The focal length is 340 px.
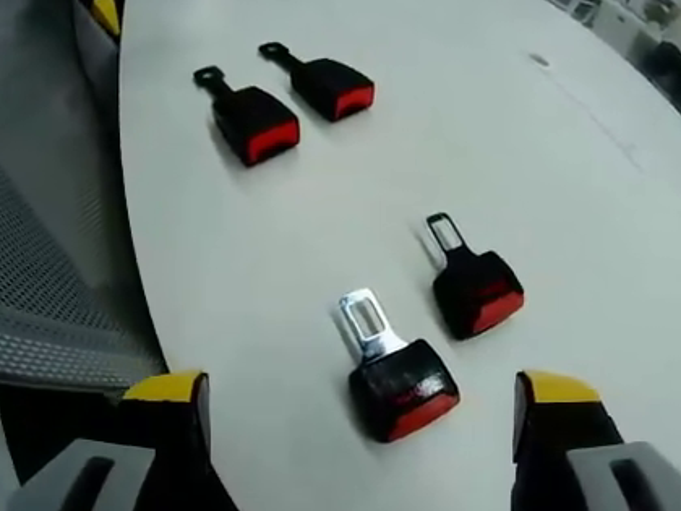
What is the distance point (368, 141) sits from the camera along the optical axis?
0.30 m

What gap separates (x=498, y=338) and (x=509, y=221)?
112mm

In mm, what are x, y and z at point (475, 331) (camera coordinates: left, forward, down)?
(-88, 210, 51)

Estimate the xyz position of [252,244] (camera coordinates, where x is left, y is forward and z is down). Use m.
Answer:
(0.061, 0.232, -0.007)

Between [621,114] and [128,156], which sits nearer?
[128,156]

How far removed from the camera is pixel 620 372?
8.59 inches

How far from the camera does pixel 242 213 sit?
24.2cm

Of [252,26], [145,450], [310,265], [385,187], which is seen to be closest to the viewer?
[145,450]

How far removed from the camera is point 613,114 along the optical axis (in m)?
0.45

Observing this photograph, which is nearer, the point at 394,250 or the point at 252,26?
the point at 394,250

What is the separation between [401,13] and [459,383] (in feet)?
1.81

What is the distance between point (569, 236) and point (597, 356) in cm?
12.2

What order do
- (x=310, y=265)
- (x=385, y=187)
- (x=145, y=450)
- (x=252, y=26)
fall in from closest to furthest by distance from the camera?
(x=145, y=450) → (x=310, y=265) → (x=385, y=187) → (x=252, y=26)

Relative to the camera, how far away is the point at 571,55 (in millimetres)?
544

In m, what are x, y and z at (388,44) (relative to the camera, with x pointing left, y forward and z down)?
(-0.065, 0.407, -0.289)

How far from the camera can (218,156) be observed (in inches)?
10.48

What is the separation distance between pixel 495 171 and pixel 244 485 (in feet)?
1.09

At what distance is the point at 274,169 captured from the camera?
0.27 m

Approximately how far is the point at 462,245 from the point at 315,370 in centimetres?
13.2

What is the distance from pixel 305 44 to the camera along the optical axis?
37.7 cm

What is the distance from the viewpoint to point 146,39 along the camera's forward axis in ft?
1.16

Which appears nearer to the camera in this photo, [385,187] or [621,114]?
[385,187]

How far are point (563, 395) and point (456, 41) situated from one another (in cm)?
54.9
